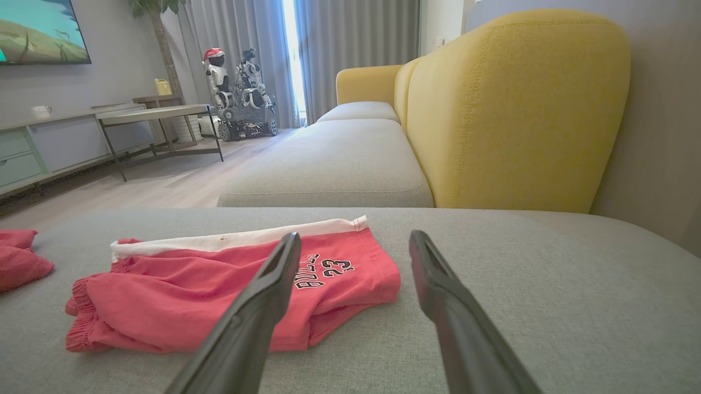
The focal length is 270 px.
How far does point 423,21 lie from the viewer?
2.871 m

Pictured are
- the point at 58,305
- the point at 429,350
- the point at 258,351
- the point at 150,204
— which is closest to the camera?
the point at 258,351

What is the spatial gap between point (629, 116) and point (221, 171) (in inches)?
86.43

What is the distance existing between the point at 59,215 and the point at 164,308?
1.980m

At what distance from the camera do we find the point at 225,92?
11.018ft

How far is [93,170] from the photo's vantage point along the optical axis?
92.90 inches

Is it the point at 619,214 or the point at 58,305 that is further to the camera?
the point at 619,214

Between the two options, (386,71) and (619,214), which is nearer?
(619,214)

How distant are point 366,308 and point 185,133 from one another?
3.593 meters

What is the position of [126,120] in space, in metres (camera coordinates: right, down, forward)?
(-1.557, -0.681, 1.816)

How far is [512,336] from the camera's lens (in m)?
0.214

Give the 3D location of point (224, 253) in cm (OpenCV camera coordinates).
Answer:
(-13.4, 3.7, 28.6)

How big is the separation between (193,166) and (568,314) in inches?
101.95

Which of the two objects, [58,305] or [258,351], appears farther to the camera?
[58,305]

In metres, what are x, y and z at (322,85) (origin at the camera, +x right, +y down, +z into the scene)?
(-0.375, -1.751, 3.512)

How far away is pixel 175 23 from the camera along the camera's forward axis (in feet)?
10.249

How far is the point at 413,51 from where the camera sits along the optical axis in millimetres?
3246

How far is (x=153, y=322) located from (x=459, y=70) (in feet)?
2.003

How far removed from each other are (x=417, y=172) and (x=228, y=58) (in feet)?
12.385

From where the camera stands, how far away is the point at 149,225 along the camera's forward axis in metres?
0.436

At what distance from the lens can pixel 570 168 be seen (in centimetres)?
50.8

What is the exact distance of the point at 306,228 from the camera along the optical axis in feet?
1.071

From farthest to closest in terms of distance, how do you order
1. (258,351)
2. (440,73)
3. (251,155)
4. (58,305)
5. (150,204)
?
(251,155) > (150,204) > (440,73) > (58,305) > (258,351)
